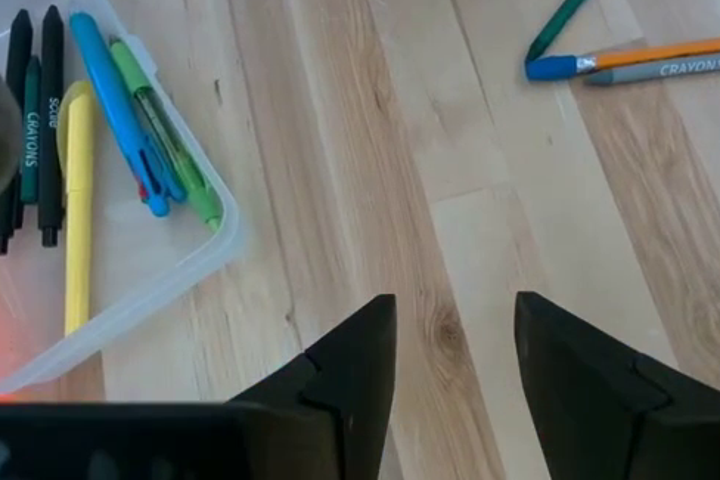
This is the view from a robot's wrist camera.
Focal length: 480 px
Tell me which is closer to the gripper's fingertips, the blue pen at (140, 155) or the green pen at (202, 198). green pen
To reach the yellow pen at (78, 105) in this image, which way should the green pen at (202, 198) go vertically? up
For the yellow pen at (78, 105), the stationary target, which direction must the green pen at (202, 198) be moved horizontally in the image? left
